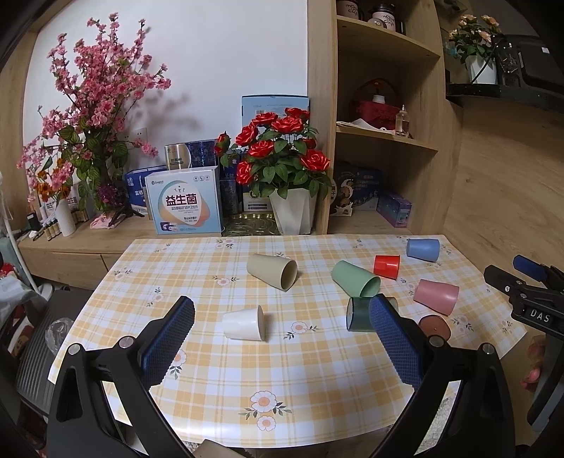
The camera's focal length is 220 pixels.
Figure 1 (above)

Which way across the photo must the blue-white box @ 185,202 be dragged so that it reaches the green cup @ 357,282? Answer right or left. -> right
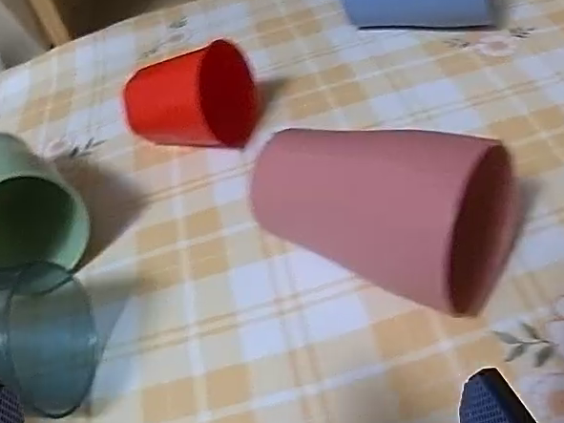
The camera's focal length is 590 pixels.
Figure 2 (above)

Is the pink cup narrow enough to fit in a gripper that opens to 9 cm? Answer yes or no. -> yes
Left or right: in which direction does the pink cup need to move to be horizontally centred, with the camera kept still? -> left
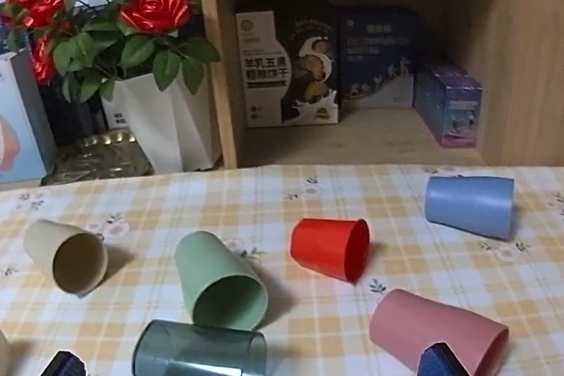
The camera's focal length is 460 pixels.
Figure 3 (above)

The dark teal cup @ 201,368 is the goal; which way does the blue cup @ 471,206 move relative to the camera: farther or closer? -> closer
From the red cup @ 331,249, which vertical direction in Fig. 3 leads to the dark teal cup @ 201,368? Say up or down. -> down
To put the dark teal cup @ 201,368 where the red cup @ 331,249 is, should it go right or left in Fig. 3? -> right
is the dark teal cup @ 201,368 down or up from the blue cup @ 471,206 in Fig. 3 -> down
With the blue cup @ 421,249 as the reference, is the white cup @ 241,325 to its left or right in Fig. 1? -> left
